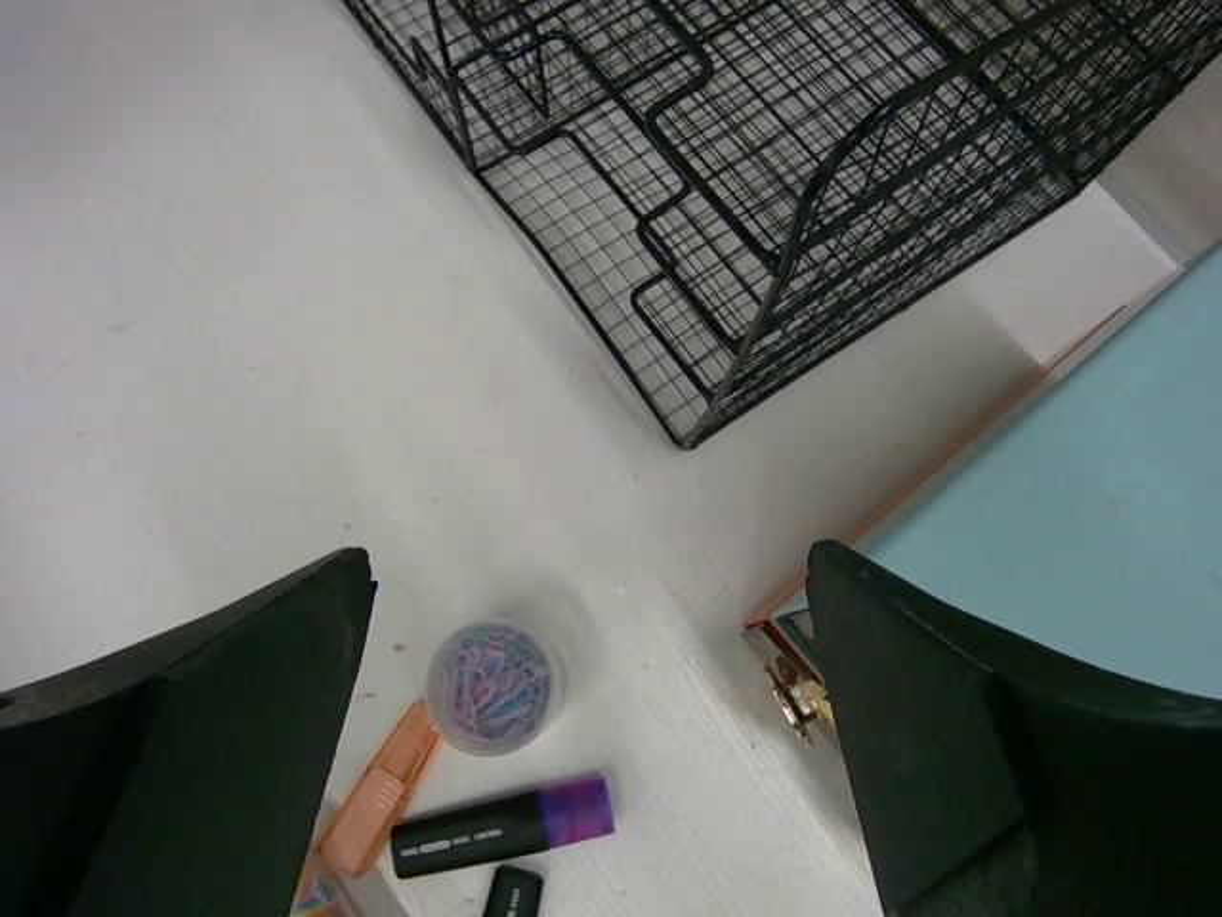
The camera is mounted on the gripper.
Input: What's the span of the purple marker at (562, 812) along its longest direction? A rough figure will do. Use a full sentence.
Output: The object referred to as the purple marker at (562, 812) is roughly 10 cm long.
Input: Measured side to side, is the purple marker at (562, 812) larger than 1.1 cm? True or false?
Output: True
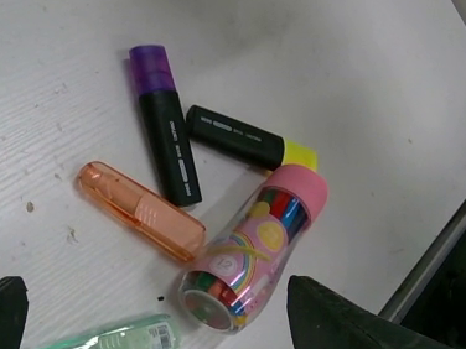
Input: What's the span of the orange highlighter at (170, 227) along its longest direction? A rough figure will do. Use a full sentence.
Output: The object referred to as the orange highlighter at (170, 227) is roughly 8 cm long.
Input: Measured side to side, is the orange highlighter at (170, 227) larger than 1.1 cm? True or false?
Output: True
